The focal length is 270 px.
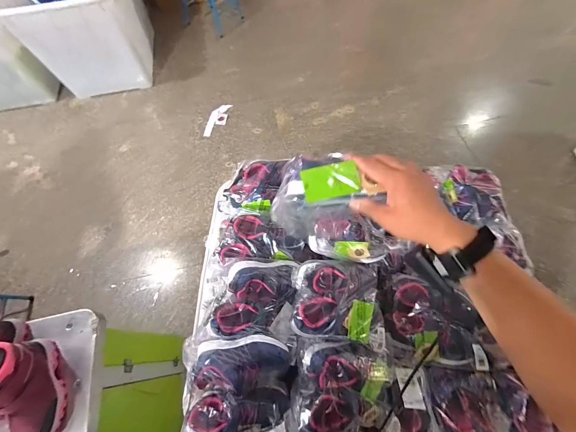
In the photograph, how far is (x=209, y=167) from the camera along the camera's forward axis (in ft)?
5.862

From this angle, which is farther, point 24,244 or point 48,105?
point 48,105

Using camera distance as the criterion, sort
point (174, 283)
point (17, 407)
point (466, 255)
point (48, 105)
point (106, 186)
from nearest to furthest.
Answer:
point (466, 255), point (17, 407), point (174, 283), point (106, 186), point (48, 105)

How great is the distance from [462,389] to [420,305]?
0.184 m

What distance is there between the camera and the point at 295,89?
206.8cm

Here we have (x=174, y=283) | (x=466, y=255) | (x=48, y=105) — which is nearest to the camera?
(x=466, y=255)

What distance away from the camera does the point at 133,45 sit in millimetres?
1900

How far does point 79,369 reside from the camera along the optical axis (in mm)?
669

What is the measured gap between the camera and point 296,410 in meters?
0.534

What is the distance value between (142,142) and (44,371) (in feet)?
5.293

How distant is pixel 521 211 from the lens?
1.573 meters

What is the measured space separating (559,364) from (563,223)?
168.1cm

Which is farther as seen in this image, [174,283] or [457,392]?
[174,283]

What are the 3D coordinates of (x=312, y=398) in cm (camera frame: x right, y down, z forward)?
(4.6, 34.1, 50.3)

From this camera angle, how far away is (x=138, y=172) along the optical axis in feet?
5.752

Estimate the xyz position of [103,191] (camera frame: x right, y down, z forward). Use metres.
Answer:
(-1.144, -0.151, 1.663)

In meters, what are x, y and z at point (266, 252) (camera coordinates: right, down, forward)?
(-0.052, 0.088, 0.638)

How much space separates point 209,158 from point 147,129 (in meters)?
0.520

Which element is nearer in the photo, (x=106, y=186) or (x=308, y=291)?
(x=308, y=291)

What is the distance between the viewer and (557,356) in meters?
0.272

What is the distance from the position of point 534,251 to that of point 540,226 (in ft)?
0.479

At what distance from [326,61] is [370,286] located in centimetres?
223.1

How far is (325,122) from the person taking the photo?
1.935 metres
